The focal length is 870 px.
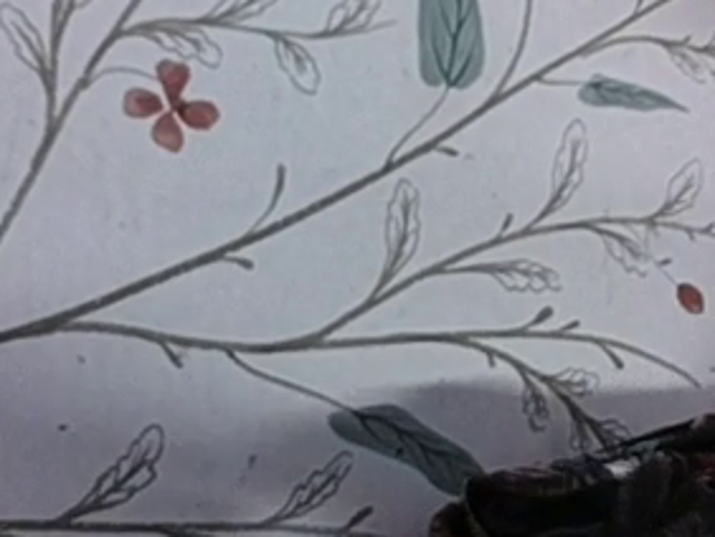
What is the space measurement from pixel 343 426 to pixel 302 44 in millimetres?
55

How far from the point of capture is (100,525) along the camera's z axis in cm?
10.1

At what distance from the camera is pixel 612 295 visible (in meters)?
0.145

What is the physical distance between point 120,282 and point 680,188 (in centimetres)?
10.7

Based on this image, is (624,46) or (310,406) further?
(624,46)

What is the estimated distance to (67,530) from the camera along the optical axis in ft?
0.325

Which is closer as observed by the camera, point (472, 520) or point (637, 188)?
point (472, 520)

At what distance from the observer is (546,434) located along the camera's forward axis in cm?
13.5

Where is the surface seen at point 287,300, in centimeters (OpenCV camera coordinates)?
(-0.9, 0.4, 11.7)

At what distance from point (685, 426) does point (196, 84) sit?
0.103m

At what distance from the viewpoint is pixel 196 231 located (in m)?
0.112

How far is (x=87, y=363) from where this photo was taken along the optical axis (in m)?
0.103

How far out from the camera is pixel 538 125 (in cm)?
14.2

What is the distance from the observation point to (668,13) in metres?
0.163

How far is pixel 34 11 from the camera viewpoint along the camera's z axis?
0.341ft

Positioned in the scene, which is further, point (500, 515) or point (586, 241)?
point (586, 241)

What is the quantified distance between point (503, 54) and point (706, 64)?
0.184ft

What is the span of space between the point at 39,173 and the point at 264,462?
0.154 ft

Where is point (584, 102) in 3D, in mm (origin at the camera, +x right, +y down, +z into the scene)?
(40, -30, 148)

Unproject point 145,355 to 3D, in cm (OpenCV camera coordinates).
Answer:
(-2.7, 1.1, 10.7)
